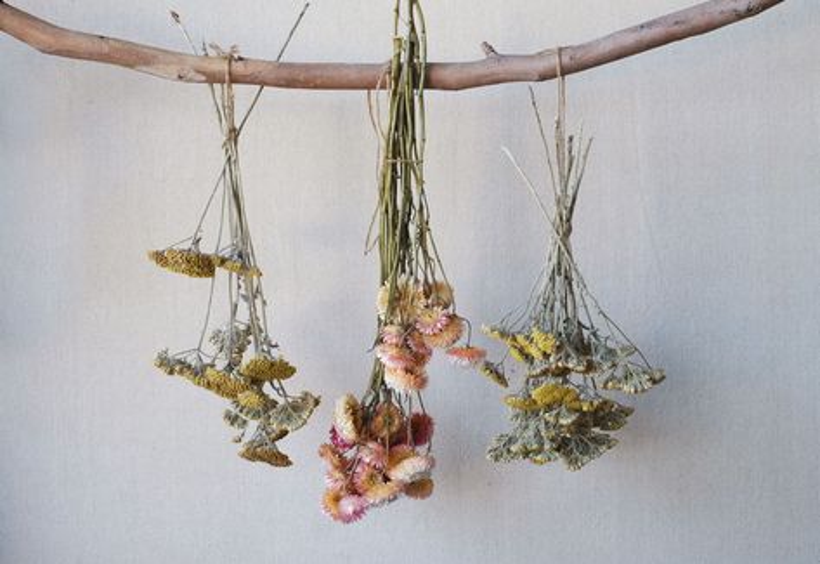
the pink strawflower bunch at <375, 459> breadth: 0.13 m
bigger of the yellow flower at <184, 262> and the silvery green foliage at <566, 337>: the silvery green foliage
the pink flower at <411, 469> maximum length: 0.04 m
